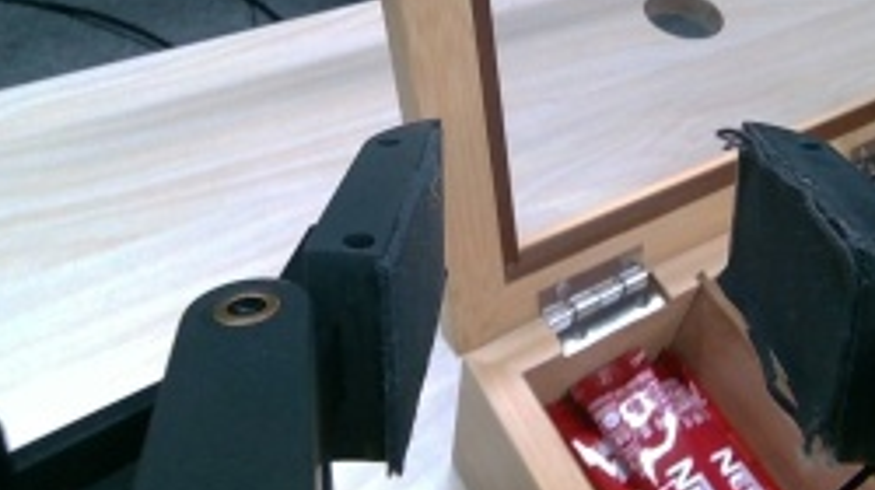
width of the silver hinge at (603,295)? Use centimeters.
2.0 cm

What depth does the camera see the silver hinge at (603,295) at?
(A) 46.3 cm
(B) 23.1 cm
B

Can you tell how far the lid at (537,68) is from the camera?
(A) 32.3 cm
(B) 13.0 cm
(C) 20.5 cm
C

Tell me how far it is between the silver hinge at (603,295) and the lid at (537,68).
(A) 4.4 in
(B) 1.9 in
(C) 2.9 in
C

